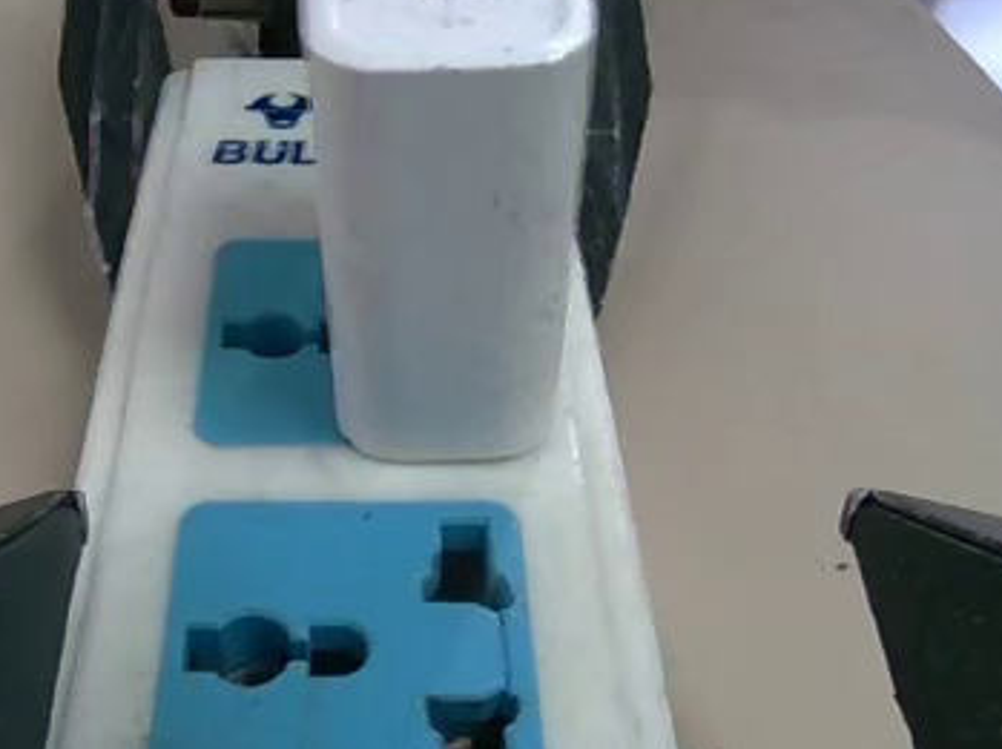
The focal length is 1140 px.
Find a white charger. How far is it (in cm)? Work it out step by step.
Pixel: (446, 130)
Edges: (317, 154), (584, 154)
Apparent size = 584 - 317 = 267 px
True size ≈ 2.2 cm
Distance = focal length · true size / apparent size = 1140 · 2.2 / 267 = 9.4 cm
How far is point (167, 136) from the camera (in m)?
0.156
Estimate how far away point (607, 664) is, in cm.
10.3
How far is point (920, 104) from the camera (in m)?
0.220
